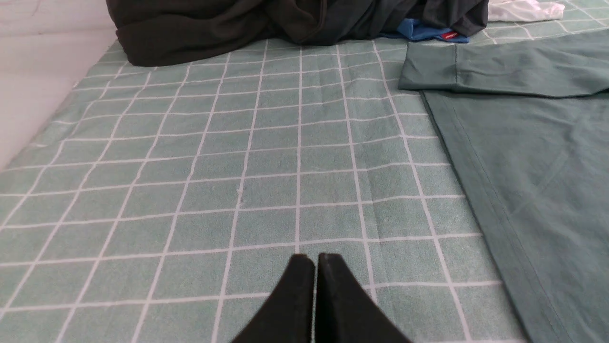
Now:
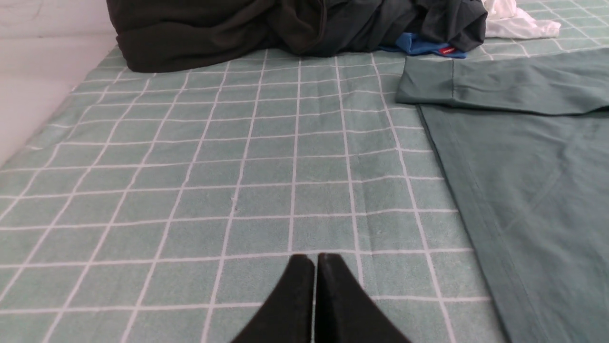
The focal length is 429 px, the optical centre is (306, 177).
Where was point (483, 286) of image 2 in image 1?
[493, 270]
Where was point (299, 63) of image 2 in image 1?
[300, 52]
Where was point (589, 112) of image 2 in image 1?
[596, 93]
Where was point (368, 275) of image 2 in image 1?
[376, 262]
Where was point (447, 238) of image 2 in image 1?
[455, 223]
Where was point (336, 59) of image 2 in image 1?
[337, 47]
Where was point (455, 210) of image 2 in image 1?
[462, 196]
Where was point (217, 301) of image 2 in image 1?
[227, 292]
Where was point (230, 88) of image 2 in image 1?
[231, 80]
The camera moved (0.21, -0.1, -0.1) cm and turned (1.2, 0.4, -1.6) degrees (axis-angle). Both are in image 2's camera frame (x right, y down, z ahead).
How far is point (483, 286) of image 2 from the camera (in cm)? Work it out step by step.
In image 1: (493, 270)
Lens distortion: small
Without the rotation = (493, 270) rotated by (-1.2, -0.4, 1.6) degrees = (488, 284)
Shift in x = 488 - 483 = 5 px, too small to triangulate
Depth ~ 27.3 cm
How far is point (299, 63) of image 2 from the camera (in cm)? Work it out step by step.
In image 1: (300, 52)
Lens distortion: small
Without the rotation = (300, 52) rotated by (-1.2, -0.4, 1.6) degrees = (300, 62)
Shift in x = 300 - 299 = 1 px, too small to triangulate
Depth ~ 56.8 cm
